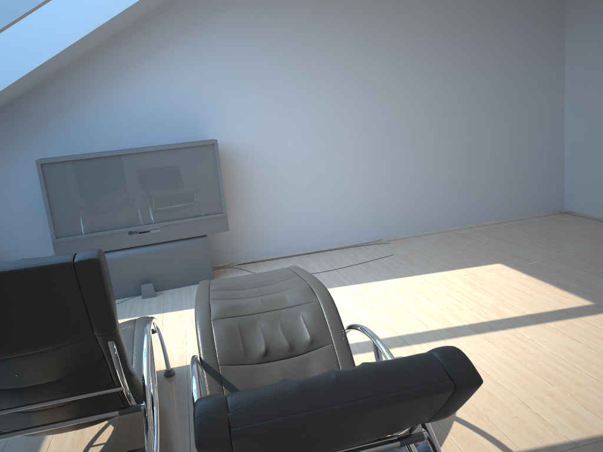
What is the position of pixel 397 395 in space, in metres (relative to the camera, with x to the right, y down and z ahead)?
(0.24, 0.42, 1.30)

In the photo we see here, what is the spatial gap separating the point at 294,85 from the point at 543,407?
4150 millimetres

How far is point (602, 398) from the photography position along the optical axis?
276cm

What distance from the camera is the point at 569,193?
6.73 meters

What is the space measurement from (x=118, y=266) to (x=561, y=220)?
17.1 ft

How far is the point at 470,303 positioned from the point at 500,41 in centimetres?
362

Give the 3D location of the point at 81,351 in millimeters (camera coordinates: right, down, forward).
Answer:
(-801, 456, 1902)

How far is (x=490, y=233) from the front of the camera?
623 centimetres

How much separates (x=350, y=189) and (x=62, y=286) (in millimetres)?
4686

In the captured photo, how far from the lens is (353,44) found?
19.1 feet

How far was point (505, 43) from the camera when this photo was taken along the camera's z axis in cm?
624

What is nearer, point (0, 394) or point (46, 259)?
point (46, 259)

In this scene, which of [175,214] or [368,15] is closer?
[175,214]

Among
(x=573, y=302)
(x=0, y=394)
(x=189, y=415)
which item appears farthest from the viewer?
(x=573, y=302)

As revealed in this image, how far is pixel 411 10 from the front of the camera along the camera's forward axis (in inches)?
232

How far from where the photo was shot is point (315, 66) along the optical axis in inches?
227

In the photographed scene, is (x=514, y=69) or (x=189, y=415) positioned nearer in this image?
(x=189, y=415)

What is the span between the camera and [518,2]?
6.18 metres

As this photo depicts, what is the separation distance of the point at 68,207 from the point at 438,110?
4203 millimetres

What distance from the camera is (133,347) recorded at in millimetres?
2774

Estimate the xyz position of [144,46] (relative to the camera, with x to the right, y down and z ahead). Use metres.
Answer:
(-1.60, -1.83, 5.33)

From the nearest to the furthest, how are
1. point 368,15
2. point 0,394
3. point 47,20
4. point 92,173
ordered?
point 0,394, point 47,20, point 92,173, point 368,15

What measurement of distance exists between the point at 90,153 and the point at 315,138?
2385 mm
